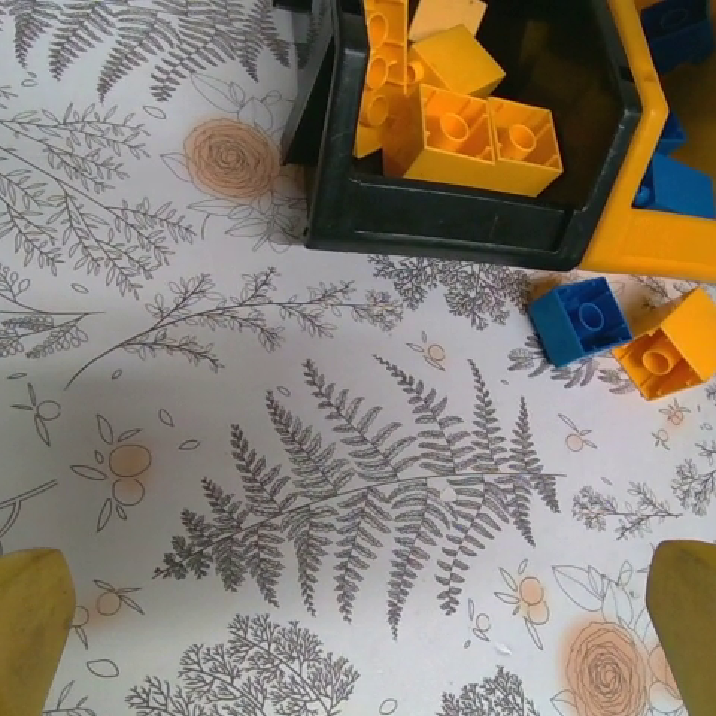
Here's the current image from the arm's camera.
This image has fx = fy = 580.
Question: how far left-right is the yellow-orange lego at (676,343) relative to the hand
(1) 13.9 cm to the right (2) 13.9 cm to the left
Answer: 1

Question: Find the left/right offset of the blue lego at (579,318) relative to the tips of the gripper.
(1) 9.7 cm to the left (2) 9.7 cm to the right
Answer: 2

Question: How far away from the viewer does the yellow-orange lego at (676,343) sit?
(1) 24.8 cm (2) 12.0 cm (3) 51.5 cm (4) 5.8 cm
Answer: 1

